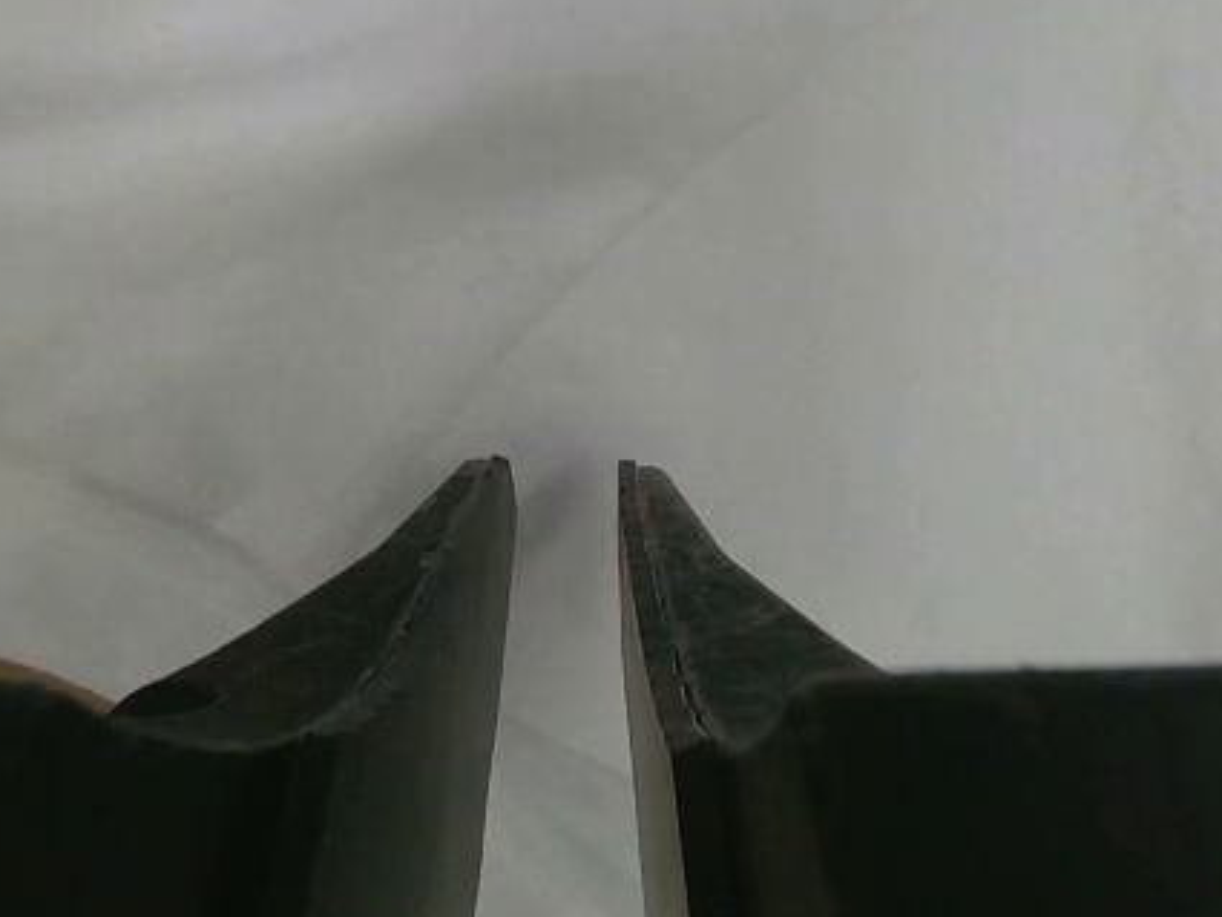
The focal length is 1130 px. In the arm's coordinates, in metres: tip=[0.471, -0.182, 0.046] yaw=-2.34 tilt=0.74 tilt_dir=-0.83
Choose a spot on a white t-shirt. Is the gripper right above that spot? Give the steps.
White t-shirt: pixel (829, 87)
Spot straight below the gripper: (560, 446)
Offset right in the image ≈ 0.040 m
Offset up in the image ≈ 0.052 m
Image right, in the arm's axes = (cos(yaw), sin(yaw)) = (cos(-2.34), sin(-2.34)) = (-0.696, -0.718)
Image up, in the arm's axes = (-sin(yaw), cos(yaw)) = (0.718, -0.696)
Move = offset right * image right + offset up * image up = 0.040 * (-0.696, -0.718) + 0.052 * (0.718, -0.696) = (0.009, -0.065) m
Target = tip + move = (0.471, -0.182) + (0.009, -0.065) = (0.480, -0.247) m
Distance to move = sqrt(0.009^2 + (-0.065)^2) = 0.066 m
Lined up (within 0.02 m)? 0.066 >= 0.02, so no
